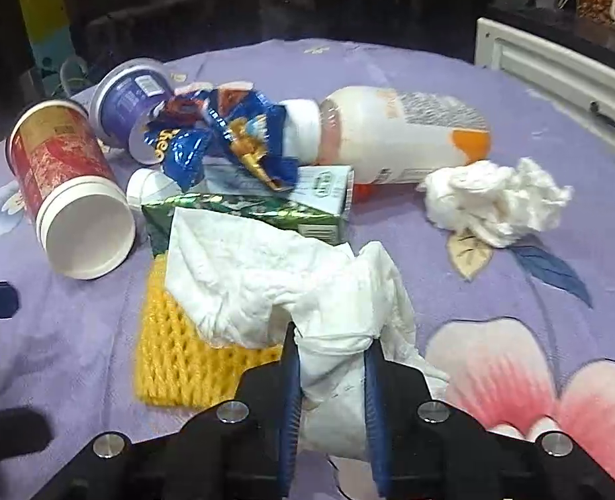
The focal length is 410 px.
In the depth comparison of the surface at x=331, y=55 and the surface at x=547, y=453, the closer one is the surface at x=547, y=453.
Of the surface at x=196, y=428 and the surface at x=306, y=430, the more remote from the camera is the surface at x=306, y=430.
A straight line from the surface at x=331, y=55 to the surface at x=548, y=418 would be 51.3 centimeters long.
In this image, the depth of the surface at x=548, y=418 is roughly 14.5 centimeters.
